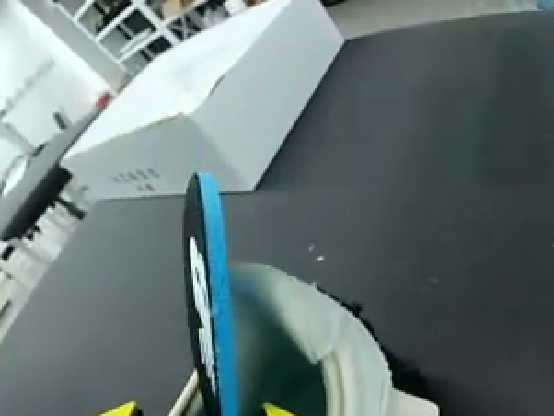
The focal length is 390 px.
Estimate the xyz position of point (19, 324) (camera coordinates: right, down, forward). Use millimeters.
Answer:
(-405, 177, 500)

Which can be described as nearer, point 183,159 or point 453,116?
point 453,116

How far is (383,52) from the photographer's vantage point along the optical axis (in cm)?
43.5

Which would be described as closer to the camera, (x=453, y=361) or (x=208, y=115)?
(x=453, y=361)

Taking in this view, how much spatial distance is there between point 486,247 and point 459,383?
0.083m

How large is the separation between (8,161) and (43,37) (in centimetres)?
168.4

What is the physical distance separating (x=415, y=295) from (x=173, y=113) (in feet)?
0.841

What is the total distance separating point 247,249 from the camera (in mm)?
325

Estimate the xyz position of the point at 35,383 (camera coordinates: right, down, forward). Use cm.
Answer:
(-28.2, 20.4, 36.2)

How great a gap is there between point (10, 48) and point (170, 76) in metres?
4.664

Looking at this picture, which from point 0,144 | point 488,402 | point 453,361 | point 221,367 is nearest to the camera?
point 221,367

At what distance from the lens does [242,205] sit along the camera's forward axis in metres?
0.374

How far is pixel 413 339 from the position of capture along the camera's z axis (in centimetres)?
19.7

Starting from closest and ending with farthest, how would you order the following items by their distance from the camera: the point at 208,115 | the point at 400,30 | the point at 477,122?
the point at 477,122 → the point at 208,115 → the point at 400,30

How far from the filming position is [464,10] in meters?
2.016

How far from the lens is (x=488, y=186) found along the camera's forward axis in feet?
0.776

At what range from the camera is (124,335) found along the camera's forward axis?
1.090 feet

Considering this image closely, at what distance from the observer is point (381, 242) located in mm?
256

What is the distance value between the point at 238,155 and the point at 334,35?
0.851 feet

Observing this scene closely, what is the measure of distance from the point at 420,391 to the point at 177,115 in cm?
29.0

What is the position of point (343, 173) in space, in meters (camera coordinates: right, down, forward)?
(0.056, -0.029, 0.325)

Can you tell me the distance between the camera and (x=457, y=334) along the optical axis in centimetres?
18.5

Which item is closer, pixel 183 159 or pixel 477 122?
pixel 477 122
